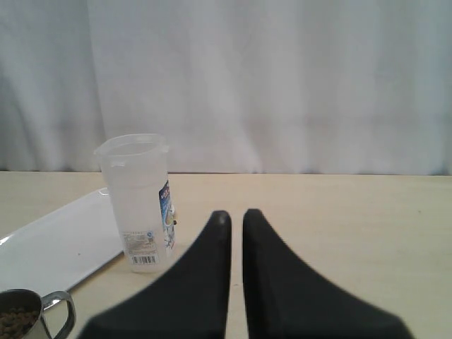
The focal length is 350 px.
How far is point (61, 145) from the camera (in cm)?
77.3
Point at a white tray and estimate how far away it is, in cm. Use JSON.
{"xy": [55, 251], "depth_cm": 51.2}
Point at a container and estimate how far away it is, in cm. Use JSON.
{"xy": [132, 159], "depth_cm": 38.0}
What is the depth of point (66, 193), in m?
0.693
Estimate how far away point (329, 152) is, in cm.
67.7
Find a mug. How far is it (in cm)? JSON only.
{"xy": [27, 300], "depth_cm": 32.7}
